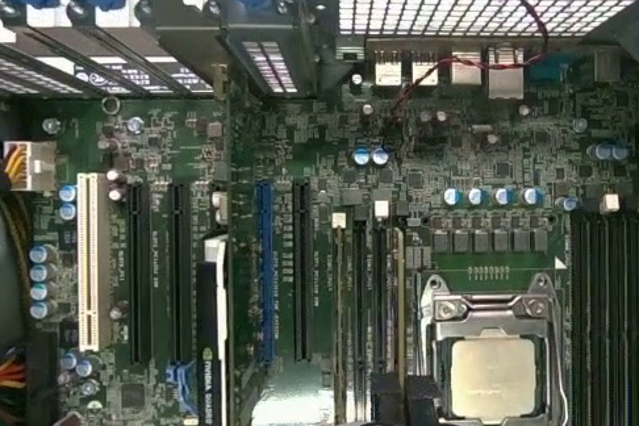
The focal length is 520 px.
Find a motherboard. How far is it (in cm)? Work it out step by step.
Pixel: (392, 243)
Edge pixels: (42, 305), (580, 265)
Size in pixels = √((580 − 42)² + (305 − 265)²) = 539 px
True size ≈ 27.2 cm
Distance from the camera = focal length × true size / size in pixels = 520 × 27.2 / 539 = 26.2 cm
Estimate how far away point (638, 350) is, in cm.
27.0
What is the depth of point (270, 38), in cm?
16.8
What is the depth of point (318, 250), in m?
0.266
